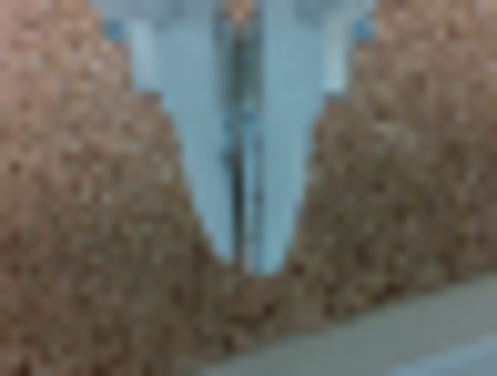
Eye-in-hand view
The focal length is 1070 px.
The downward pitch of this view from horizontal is 63 deg.
